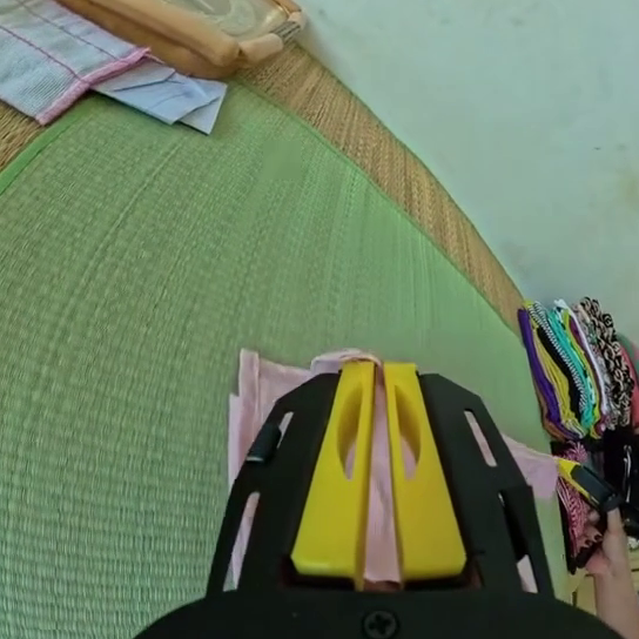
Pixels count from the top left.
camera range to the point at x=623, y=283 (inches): 55
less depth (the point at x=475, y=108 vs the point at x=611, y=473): point at x=475, y=108
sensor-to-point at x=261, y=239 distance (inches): 19
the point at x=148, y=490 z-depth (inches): 10
